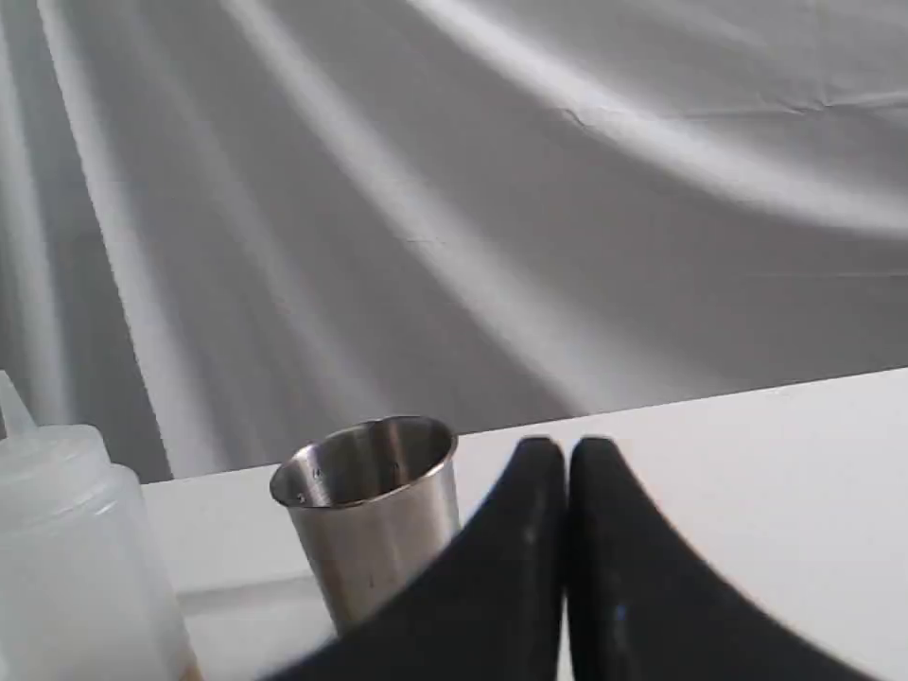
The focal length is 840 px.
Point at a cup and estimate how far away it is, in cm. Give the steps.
Position in the image: (368, 516)
Edge pixels: (304, 549), (454, 477)
Apparent size = sqrt((454 - 304)^2 + (549 - 477)^2) = 166 px
Physical size ≈ 7.4 cm
Distance from the camera = focal length * physical size / apparent size = 840 * 7.4 / 166 = 37.4 cm
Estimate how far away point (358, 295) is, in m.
1.028
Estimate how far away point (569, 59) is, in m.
0.991
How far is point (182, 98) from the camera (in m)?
0.915
